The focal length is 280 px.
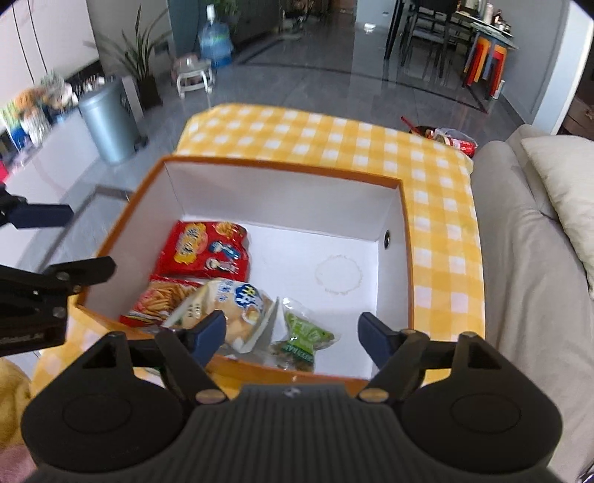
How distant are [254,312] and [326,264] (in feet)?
0.433

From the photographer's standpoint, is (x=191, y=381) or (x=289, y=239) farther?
(x=289, y=239)

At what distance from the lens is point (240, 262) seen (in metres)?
0.338

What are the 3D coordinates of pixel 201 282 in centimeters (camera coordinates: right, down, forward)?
(-11.5, 4.0, 33.0)

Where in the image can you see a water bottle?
[215,41]

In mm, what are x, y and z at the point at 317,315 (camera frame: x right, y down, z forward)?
(27, 76, 319)

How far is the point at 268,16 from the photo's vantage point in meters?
2.393

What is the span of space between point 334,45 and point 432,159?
8.976 ft

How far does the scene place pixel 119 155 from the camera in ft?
3.792

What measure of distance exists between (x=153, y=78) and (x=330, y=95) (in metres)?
1.166

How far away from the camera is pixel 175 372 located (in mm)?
64

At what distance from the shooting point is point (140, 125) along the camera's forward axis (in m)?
1.400

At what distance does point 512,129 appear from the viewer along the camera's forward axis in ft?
5.071

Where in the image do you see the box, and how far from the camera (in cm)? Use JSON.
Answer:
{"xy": [283, 171], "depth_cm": 30.7}

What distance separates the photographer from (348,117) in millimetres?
1382

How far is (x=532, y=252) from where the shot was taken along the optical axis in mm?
411

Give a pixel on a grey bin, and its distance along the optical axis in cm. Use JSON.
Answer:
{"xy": [108, 122], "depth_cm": 99.8}

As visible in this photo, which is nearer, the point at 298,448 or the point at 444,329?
the point at 298,448

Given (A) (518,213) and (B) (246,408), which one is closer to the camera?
(B) (246,408)

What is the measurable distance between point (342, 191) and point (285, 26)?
389.9cm
